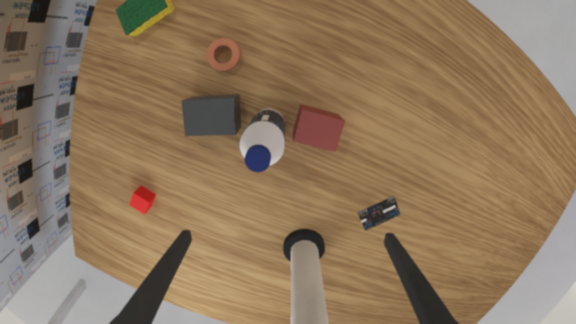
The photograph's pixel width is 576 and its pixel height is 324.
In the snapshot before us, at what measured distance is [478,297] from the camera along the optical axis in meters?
0.67

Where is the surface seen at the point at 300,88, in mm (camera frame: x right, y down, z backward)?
(21, -127, -451)

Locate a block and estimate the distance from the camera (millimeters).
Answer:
(142,200), 489 millimeters

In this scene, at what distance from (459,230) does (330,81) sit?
0.49m

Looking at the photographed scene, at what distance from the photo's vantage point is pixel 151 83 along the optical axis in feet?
1.45

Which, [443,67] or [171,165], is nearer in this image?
[443,67]

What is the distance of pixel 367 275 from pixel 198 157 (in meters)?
0.48

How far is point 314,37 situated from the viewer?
16.49 inches

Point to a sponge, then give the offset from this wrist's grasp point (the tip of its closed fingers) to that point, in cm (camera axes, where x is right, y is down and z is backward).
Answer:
(142, 14), offset (-24.9, -29.1, -23.4)

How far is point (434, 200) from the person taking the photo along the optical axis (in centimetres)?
53.0

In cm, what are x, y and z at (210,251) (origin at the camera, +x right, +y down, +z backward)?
(-18.0, 20.6, -57.7)

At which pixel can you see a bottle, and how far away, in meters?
(263, 139), 0.324 meters

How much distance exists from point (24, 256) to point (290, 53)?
32.68 inches

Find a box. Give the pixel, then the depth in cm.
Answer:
[318,128], 41.4 cm

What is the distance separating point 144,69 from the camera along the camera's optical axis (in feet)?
1.42

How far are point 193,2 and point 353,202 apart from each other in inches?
19.29

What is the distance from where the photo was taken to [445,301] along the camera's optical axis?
0.67 m

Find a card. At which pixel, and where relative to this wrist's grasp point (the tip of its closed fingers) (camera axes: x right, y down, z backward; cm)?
[379, 213], offset (19.4, 7.1, -40.9)

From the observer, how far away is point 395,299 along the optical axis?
0.64 meters

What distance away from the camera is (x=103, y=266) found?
0.62 meters

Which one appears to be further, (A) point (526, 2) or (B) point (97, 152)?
(A) point (526, 2)

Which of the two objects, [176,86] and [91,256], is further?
[91,256]
